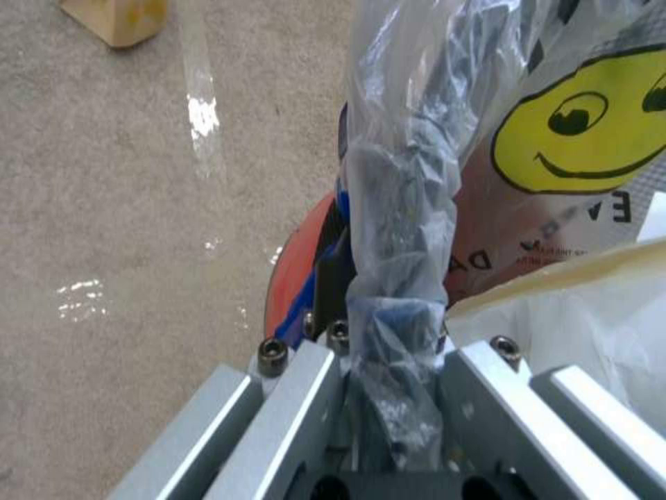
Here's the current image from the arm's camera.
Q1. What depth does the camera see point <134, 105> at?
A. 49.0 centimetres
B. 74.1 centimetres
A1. A. 49.0 centimetres

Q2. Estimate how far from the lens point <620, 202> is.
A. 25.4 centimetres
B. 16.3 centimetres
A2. B. 16.3 centimetres

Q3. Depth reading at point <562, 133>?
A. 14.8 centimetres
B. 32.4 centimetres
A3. A. 14.8 centimetres

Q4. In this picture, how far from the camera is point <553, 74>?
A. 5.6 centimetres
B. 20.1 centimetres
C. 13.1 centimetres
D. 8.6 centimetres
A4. C. 13.1 centimetres

